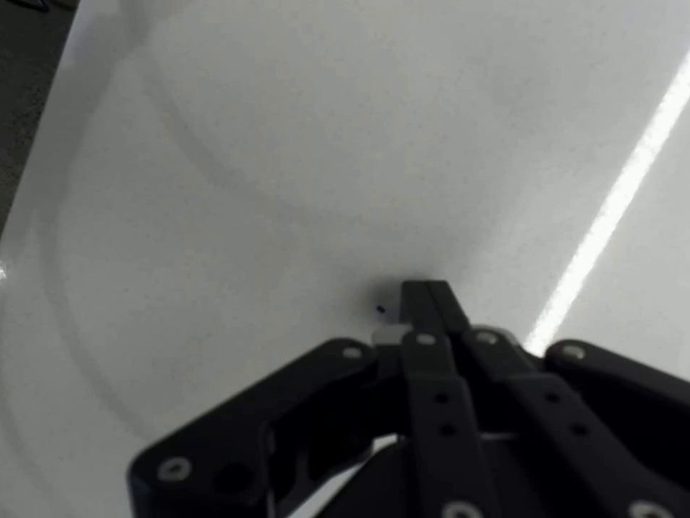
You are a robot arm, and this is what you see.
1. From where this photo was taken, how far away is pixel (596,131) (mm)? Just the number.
167
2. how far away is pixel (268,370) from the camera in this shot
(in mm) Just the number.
179
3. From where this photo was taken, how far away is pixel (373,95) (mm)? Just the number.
162
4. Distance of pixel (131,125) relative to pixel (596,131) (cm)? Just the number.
14
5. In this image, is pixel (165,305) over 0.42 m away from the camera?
No
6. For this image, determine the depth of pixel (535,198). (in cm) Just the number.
17
